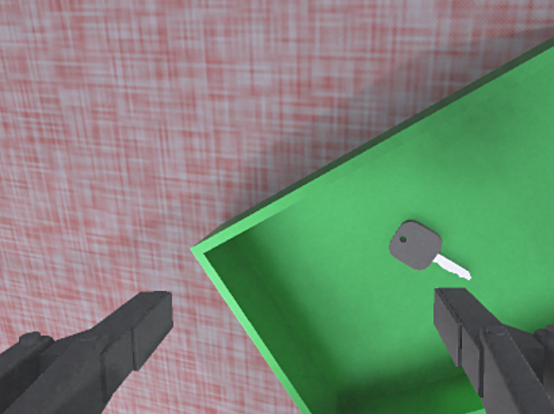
My fingers reach the tray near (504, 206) once I move 0.10 m right, 0.02 m up and 0.08 m forward.
The lateral move that lines the hand up with the key is 0.06 m right.
In the gripper's forward direction, the gap from the tips to the key measures 0.09 m.
